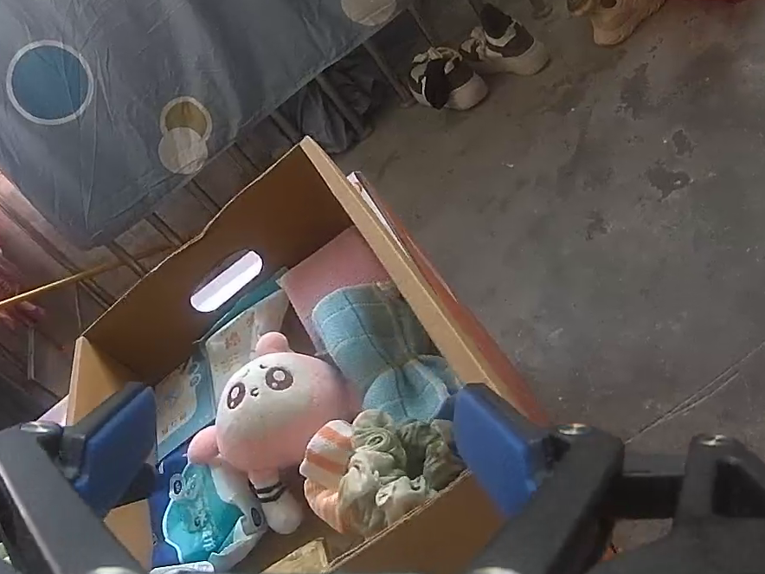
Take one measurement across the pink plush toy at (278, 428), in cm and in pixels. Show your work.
Physical size ≈ 8.9 cm
Edges: (248, 476), (322, 360)
Size in the image = √((322 - 248)² + (476 - 360)²) = 138 px
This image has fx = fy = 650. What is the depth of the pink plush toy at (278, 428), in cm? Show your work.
Depth = focal length × physical size / size in the image = 650 × 8.9 / 138 = 41.9 cm
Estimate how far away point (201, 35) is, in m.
1.400
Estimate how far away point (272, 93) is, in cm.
149.1
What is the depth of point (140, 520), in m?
0.436
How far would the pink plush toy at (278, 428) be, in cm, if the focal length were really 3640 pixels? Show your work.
Depth = focal length × physical size / size in the image = 3640 × 8.9 / 138 = 234.8 cm
